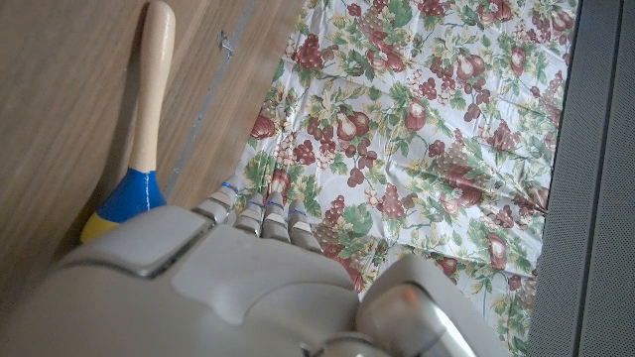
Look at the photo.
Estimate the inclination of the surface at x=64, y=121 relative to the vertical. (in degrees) 90
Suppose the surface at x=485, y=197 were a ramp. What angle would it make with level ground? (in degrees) 90
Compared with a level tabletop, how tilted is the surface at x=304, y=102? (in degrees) 84
